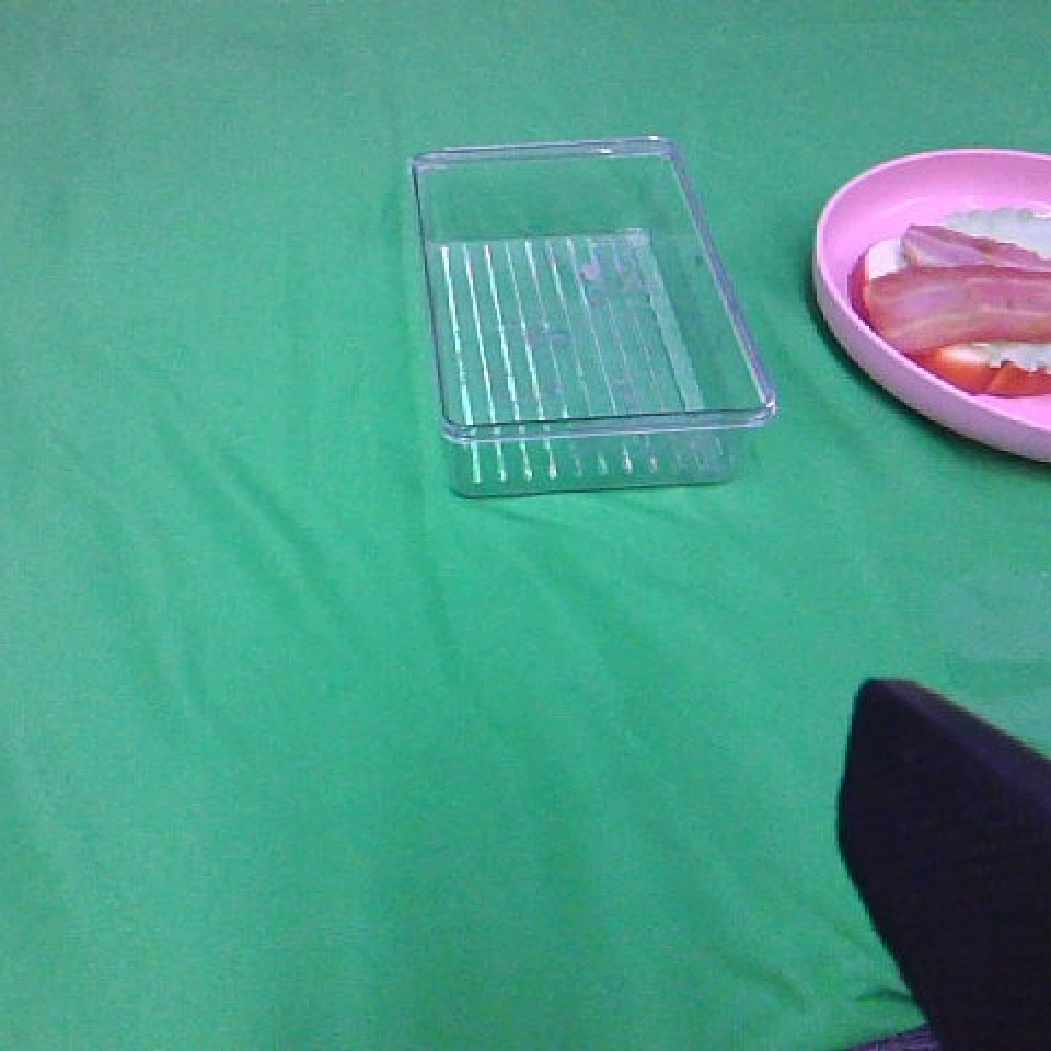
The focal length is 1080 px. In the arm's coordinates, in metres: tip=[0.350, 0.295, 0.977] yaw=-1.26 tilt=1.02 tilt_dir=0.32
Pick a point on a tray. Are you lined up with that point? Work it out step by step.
Tray: pixel (590, 449)
Going straight down, the gripper lands: below the picture
Gap right in the picture: about 0.078 m
Gap up in the picture: about 0.242 m
Picture right, in the arm's axes = (cos(yaw), sin(yaw)) = (cos(-1.26), sin(-1.26)) = (0.306, -0.952)
Picture up, in the arm's axes = (-sin(yaw), cos(yaw)) = (0.952, 0.306)
Move = gap right * picture right + gap up * picture up = 0.078 * (0.306, -0.952) + 0.242 * (0.952, 0.306) = (0.254, 0.000) m
Goal = tip + move = (0.350, 0.295) + (0.254, 0.000) = (0.604, 0.295) m
Distance to move = sqrt(0.254^2 + 0.000^2) = 0.254 m
Lined up (within 0.02 m)? 0.254 >= 0.02, so no
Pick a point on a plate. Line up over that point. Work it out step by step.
Plate: pixel (844, 309)
Going straight down, the gripper lands: below the picture
Gap right in the picture: about 0.198 m
Gap up in the picture: about 0.312 m
Picture right, in the arm's axes = (cos(yaw), sin(yaw)) = (cos(-1.26), sin(-1.26)) = (0.306, -0.952)
Picture up, in the arm's axes = (-sin(yaw), cos(yaw)) = (0.952, 0.306)
Move = gap right * picture right + gap up * picture up = 0.198 * (0.306, -0.952) + 0.312 * (0.952, 0.306) = (0.358, -0.093) m
Goal = tip + move = (0.350, 0.295) + (0.358, -0.093) = (0.708, 0.202) m
Distance to move = sqrt(0.358^2 + (-0.093)^2) = 0.370 m
Lined up already (within 0.02 m)? 0.370 >= 0.02, so no
